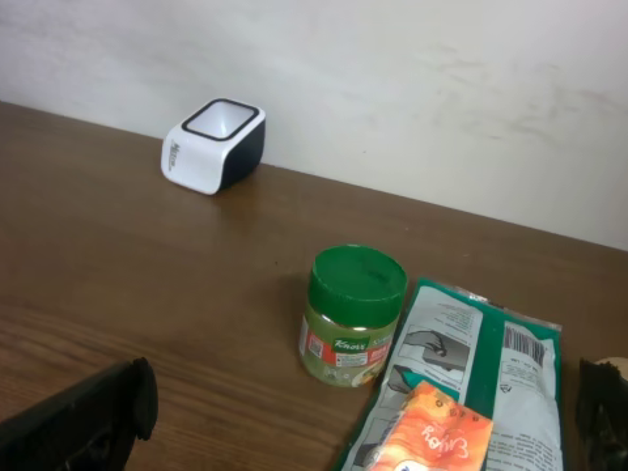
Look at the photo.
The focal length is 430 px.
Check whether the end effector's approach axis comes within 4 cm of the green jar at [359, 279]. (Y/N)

N

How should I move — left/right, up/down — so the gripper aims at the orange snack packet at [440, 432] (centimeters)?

right by 4.8 and down by 13.0

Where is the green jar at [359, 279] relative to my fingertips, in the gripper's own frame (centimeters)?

right by 0.3, down by 7.0 and forward by 16.7

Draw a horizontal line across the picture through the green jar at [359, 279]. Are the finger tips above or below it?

below

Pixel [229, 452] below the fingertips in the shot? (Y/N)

Y

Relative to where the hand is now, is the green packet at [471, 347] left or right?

right

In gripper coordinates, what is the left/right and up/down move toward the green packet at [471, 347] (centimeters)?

right by 9.3 and down by 15.2

